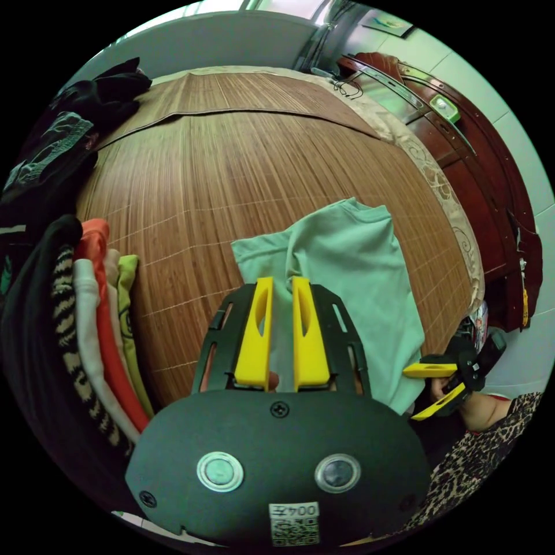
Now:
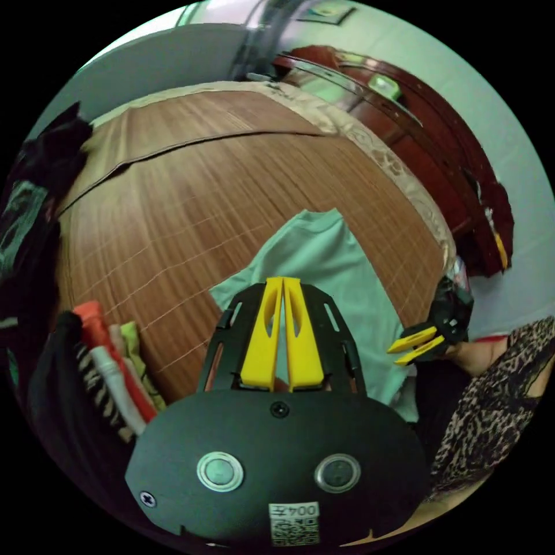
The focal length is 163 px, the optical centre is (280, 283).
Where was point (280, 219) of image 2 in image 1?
[322, 198]
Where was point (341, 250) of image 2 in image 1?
[383, 248]
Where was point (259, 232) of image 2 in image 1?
[298, 203]
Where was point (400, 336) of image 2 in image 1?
[420, 360]
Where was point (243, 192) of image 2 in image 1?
[290, 162]
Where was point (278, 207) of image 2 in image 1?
[323, 187]
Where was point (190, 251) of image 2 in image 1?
[219, 201]
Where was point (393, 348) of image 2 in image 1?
[410, 370]
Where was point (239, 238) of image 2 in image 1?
[274, 202]
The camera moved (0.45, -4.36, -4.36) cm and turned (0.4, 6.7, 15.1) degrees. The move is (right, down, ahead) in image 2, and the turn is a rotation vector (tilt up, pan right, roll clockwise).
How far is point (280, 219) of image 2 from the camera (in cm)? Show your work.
Match in image 1: (322, 198)
Lens distortion: too large to triangulate
Depth by eye: about 36.6 cm
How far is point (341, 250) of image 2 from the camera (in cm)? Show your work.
Match in image 1: (383, 248)
Lens distortion: too large to triangulate
Depth by eye: about 37.1 cm
